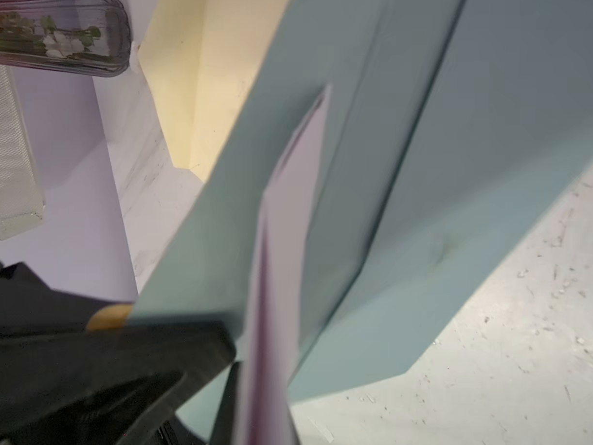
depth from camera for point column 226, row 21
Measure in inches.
approximately 9.9 in
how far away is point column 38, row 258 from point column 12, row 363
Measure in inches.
approximately 24.7 in
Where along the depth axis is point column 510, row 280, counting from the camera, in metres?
approximately 0.179 m
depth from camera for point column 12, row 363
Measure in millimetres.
approximately 75 mm
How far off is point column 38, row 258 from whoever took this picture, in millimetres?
approximately 551 mm
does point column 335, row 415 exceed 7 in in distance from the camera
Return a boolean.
true
